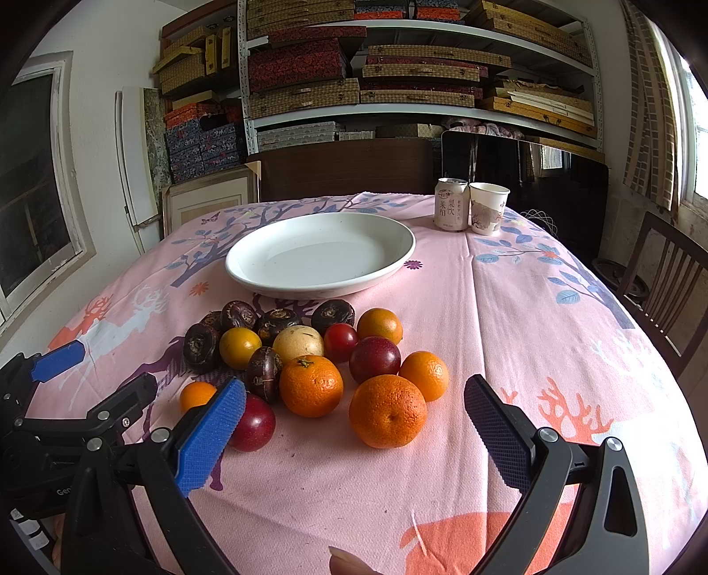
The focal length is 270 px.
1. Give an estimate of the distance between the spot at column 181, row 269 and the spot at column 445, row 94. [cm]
about 124.1cm
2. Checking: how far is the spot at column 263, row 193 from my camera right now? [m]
about 1.229m
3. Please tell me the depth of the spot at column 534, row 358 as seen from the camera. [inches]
about 8.0in
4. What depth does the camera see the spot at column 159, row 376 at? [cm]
about 21.2cm
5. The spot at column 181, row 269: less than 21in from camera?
yes
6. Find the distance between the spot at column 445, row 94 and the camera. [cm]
about 92.1cm
